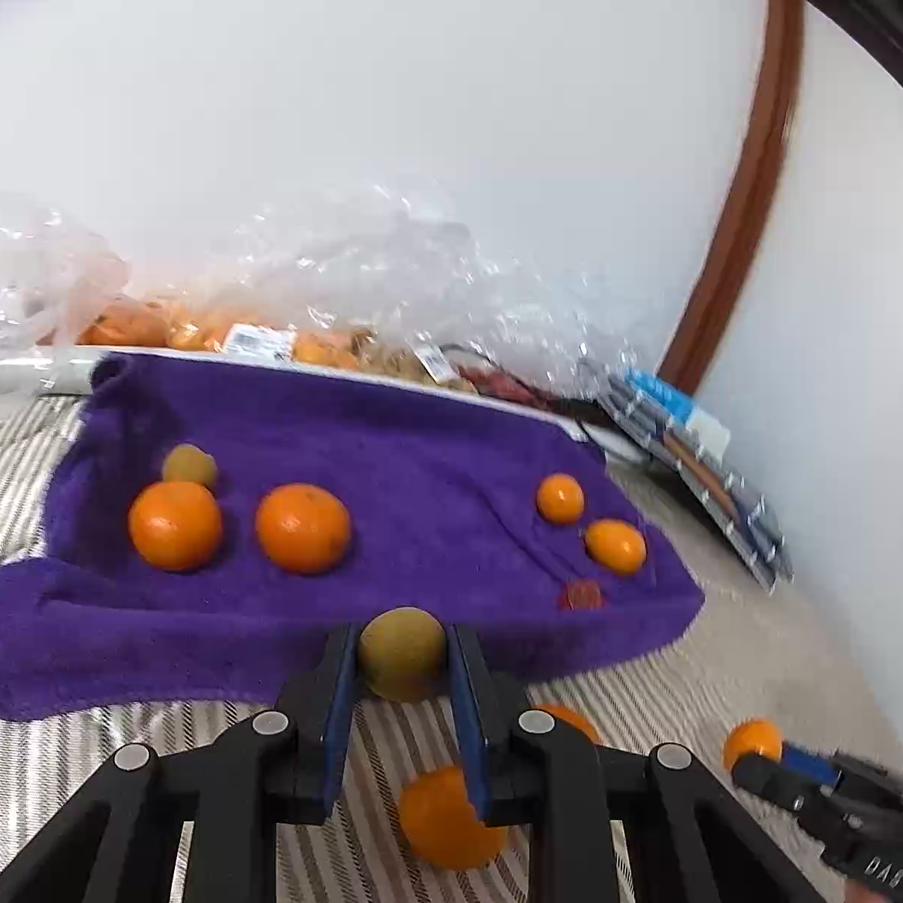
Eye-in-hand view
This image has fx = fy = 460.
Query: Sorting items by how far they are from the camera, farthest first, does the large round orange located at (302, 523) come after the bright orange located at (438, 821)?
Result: no
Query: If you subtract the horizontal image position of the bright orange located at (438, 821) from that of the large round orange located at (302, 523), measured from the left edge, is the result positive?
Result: no
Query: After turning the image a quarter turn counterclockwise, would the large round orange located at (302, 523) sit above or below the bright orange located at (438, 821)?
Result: below
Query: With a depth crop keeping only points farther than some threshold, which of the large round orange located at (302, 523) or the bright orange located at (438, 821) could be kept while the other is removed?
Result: the large round orange
